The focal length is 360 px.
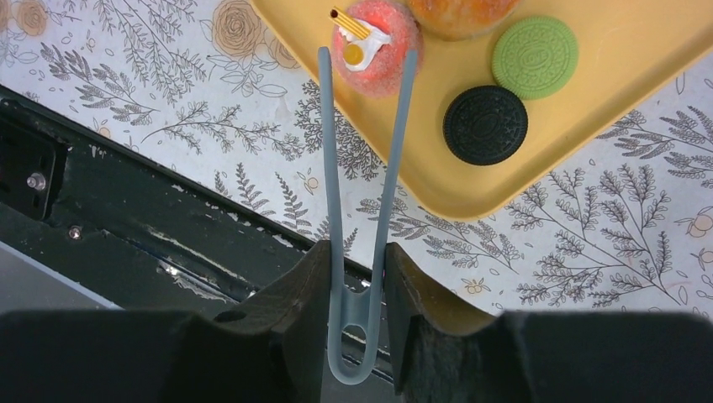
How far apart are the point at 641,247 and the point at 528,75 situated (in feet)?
0.40

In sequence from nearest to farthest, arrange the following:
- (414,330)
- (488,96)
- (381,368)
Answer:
1. (414,330)
2. (488,96)
3. (381,368)

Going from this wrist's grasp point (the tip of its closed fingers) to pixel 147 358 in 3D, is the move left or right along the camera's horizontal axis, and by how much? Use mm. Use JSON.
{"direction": "left", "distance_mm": 17}

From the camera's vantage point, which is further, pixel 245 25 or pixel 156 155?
pixel 156 155

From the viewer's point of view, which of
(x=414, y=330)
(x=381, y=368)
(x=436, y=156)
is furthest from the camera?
(x=381, y=368)

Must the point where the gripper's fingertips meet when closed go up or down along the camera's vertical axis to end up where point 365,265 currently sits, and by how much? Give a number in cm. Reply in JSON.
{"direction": "down", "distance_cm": 2.3}

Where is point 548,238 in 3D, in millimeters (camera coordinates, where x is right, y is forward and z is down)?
(117, 224, 20)

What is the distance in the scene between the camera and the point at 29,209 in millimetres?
299

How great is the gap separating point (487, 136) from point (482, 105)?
1.8 cm

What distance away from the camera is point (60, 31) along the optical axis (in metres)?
0.27

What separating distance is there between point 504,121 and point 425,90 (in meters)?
0.05

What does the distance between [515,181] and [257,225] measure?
0.18 meters

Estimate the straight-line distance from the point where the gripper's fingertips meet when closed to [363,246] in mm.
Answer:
102

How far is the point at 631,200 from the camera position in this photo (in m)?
0.21

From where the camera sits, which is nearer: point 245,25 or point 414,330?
point 414,330

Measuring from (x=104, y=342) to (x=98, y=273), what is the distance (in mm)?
335

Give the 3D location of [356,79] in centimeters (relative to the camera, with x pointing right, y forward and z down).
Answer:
(-0.2, 20.2, -7.0)

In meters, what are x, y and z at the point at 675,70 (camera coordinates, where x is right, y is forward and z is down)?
(0.163, 0.186, -0.070)

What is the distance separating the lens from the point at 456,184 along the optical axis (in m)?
0.23

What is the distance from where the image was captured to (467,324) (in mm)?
68

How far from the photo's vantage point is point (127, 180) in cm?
28.3

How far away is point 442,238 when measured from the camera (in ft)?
0.78

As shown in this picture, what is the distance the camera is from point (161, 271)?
28.6cm

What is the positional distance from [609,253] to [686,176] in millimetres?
58

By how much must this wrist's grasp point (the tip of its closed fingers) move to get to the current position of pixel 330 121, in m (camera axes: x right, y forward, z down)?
(-0.012, 0.005, -0.054)

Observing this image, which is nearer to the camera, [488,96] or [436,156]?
[488,96]

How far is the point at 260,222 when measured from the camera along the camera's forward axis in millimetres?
266
